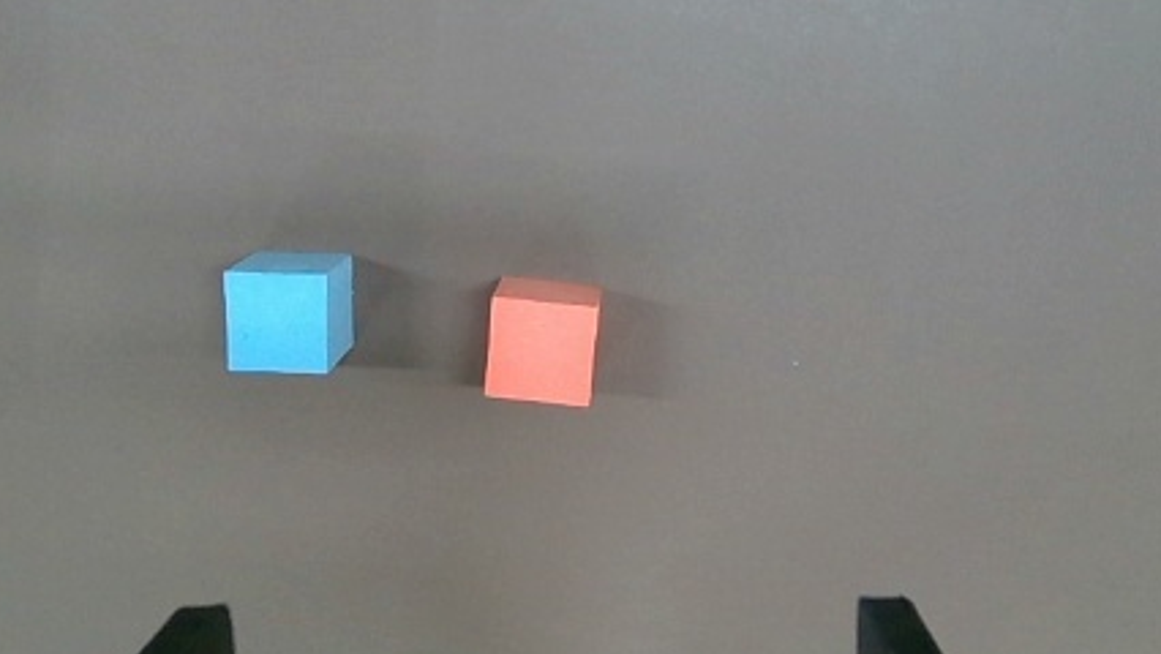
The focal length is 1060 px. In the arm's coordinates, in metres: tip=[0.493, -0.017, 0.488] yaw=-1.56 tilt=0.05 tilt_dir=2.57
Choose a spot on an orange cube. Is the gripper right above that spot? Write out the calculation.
Orange cube: pixel (540, 339)
Where the gripper would land: (612, 207)
Gap right in the image ≈ -0.041 m
Gap up in the image ≈ -0.068 m
Image right, in the arm's axes = (cos(yaw), sin(yaw)) = (cos(-1.56), sin(-1.56)) = (0.011, -1.000)
Image up, in the arm's axes = (-sin(yaw), cos(yaw)) = (1.000, 0.011)
Move = gap right × image right + gap up × image up = -0.041 × (0.011, -1.000) + (-0.068) × (1.000, 0.011) = (-0.068, 0.040) m
Goal = tip + move = (0.493, -0.017) + (-0.068, 0.040) = (0.425, 0.023) m
Length of the move = √((-0.068)² + 0.040²) = 0.079 m
Lined up (within 0.02 m)? 0.079 ≥ 0.02, so no
